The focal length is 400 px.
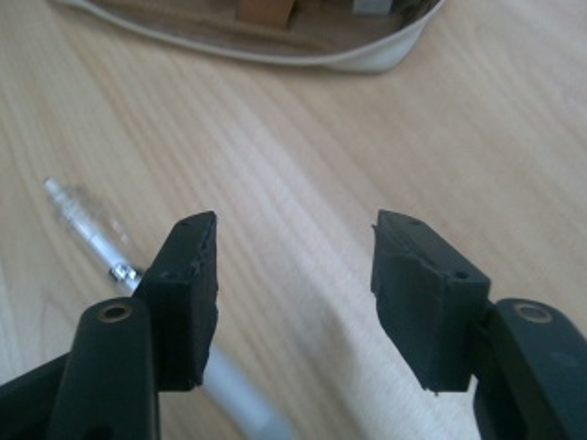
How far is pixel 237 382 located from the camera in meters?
0.123

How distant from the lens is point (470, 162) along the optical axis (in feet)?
0.564

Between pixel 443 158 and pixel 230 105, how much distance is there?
96 millimetres

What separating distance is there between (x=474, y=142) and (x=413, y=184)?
0.035 metres

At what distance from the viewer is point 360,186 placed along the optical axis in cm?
16.5

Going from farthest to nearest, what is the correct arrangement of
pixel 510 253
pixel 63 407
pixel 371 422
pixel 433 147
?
pixel 433 147
pixel 510 253
pixel 371 422
pixel 63 407

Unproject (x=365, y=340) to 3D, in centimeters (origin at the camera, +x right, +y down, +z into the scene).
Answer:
(2.4, 4.1, 13.9)

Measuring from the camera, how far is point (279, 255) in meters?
0.151

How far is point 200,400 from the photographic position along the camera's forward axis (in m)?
0.128

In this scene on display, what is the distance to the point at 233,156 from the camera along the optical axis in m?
0.170

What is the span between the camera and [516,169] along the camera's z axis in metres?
0.171

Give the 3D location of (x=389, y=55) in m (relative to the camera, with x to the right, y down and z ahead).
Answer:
(0.044, -0.076, 0.188)

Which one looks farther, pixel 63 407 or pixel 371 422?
pixel 371 422

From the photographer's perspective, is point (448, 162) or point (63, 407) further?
point (448, 162)

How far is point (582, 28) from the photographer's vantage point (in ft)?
0.683

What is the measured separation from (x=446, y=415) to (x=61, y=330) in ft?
0.437

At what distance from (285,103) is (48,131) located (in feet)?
0.359
